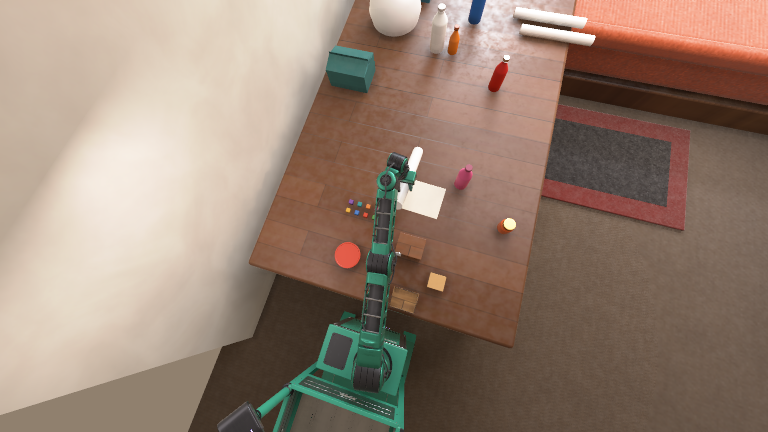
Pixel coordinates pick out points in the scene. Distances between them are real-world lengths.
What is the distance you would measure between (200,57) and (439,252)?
1.350 metres

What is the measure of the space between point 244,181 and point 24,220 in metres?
0.873

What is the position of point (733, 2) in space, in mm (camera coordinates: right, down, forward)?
(2296, -1403, 1872)

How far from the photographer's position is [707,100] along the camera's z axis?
2.138 m

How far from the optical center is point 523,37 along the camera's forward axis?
178.0 cm

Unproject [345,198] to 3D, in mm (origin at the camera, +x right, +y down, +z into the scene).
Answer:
(-216, -98, 1598)

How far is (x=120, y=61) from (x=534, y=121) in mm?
1833

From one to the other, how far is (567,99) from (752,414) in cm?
248.4

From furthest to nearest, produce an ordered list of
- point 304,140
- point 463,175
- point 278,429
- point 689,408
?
1. point 689,408
2. point 304,140
3. point 463,175
4. point 278,429

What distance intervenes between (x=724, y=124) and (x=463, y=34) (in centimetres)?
229.1

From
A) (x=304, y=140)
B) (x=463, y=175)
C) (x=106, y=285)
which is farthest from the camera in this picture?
(x=304, y=140)

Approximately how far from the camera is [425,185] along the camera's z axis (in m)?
1.580

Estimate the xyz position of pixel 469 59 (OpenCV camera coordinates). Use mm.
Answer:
(531, -971, 1768)

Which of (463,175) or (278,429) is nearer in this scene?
(278,429)

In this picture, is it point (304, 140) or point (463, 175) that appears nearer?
point (463, 175)

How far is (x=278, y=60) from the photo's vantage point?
1.592 metres

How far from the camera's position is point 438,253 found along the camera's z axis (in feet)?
4.869

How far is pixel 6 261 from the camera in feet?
2.440

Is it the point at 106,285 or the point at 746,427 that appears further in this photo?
the point at 746,427

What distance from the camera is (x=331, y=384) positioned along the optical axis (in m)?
1.266

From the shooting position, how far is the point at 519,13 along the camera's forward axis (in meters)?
1.774

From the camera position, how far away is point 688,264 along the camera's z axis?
206.5 centimetres

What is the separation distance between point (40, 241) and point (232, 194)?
2.490ft
